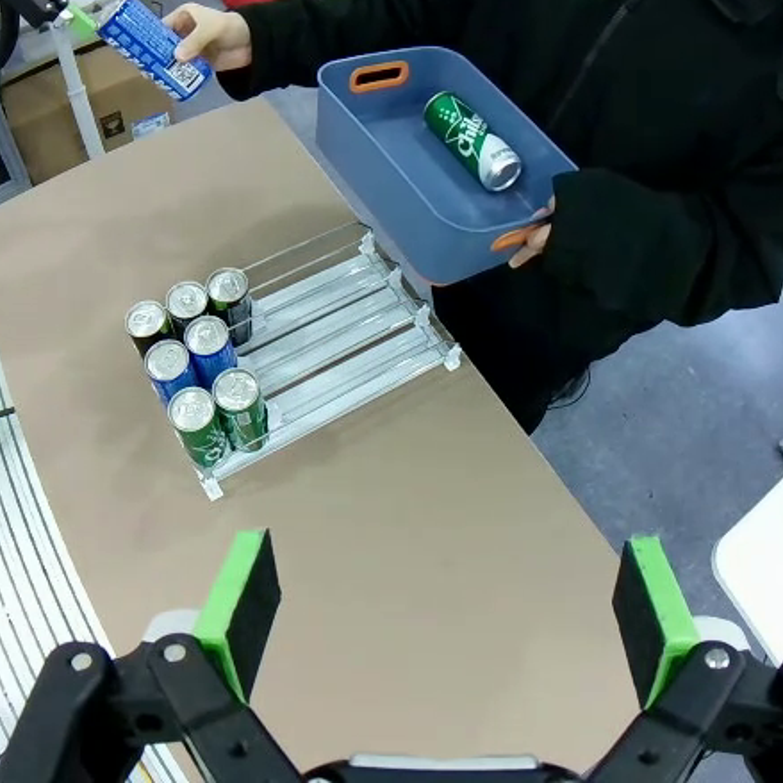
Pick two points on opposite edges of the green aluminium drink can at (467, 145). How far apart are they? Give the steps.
Actual span ≈ 5.0 cm
Edges: (456, 156), (487, 126)
Span in pixels = √((487 − 456)² + (156 − 126)²) = 43 px
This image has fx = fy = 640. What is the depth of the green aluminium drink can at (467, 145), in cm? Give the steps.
Distance = focal length × actual span ÷ span in pixels = 640 × 5.0 ÷ 43 = 74.4 cm
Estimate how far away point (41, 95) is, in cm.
170.9
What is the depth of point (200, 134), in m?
1.04
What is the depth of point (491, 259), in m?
0.64
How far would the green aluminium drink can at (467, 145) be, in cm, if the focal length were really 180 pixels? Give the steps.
Distance = focal length × actual span ÷ span in pixels = 180 × 5.0 ÷ 43 = 20.9 cm
